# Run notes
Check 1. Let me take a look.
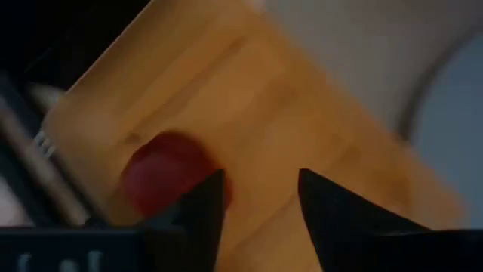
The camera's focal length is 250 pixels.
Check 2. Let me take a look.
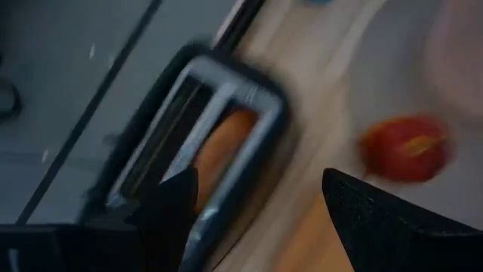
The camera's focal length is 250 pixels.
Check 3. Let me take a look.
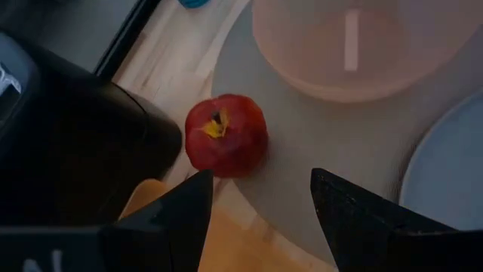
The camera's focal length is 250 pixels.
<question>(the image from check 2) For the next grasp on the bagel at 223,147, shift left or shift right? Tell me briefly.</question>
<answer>It's left for the bagel at 223,147.</answer>
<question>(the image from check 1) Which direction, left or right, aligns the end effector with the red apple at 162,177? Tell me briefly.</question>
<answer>I'd say left.</answer>
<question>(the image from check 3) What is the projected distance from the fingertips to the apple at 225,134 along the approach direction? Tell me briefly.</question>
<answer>About 3.3 inches along the axis.</answer>
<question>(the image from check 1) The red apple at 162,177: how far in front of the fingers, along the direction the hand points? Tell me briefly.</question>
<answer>2.6 inches more.</answer>
